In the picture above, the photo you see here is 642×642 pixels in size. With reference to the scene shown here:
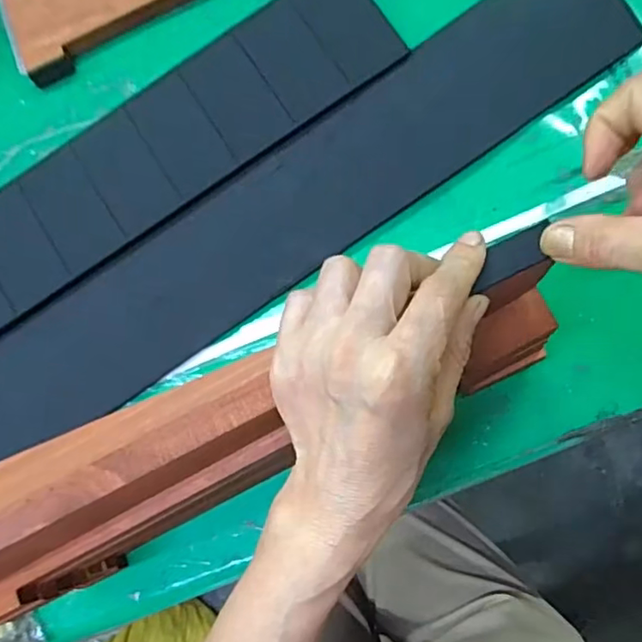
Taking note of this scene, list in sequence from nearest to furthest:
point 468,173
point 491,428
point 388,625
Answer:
point 491,428, point 468,173, point 388,625

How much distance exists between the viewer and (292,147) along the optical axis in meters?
0.468

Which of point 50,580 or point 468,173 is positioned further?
point 468,173

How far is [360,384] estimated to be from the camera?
8.37 inches

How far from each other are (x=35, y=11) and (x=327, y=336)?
454 mm

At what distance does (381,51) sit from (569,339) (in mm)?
251

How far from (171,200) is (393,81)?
0.185 m

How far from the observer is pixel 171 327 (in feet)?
1.490

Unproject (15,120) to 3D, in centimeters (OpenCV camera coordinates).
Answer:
(-24.5, -15.6, 53.1)

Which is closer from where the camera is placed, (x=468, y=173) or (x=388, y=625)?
(x=468, y=173)

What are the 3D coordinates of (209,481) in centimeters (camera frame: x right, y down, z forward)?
(-5.8, 8.6, 30.8)

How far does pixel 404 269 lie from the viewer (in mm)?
227

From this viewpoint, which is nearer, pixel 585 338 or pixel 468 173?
pixel 585 338

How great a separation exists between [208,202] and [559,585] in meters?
0.872

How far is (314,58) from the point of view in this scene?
0.474 metres

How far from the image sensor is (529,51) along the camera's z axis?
45.8 cm

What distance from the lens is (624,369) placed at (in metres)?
0.381

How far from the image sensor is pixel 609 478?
97.0cm

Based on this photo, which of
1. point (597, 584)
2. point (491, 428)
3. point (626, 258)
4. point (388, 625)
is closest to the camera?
point (626, 258)

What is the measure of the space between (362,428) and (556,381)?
0.223 m

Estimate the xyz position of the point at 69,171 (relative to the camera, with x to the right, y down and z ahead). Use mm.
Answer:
(-190, -109, 490)

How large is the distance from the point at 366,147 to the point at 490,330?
221 millimetres

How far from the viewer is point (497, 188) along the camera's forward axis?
43.3cm
